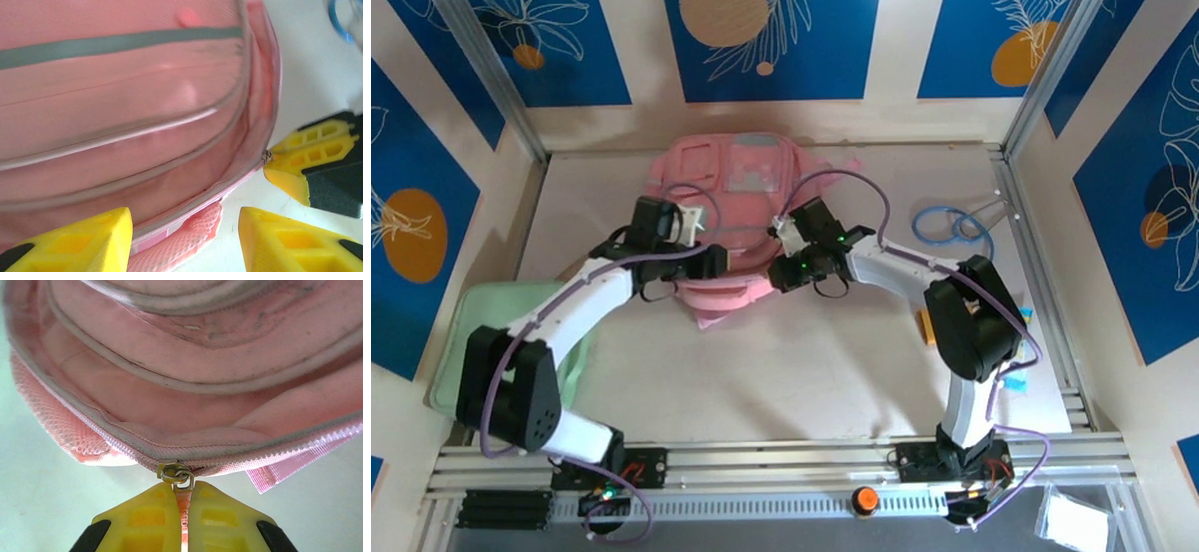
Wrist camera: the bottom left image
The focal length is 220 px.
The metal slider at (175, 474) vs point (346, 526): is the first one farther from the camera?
No.
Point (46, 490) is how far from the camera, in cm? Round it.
~23 centimeters.
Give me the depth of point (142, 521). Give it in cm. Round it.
~7 centimeters.
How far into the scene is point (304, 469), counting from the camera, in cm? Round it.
~14 centimeters.
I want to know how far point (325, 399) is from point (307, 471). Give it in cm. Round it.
~5 centimeters.
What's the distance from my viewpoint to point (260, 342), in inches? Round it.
~5 inches.
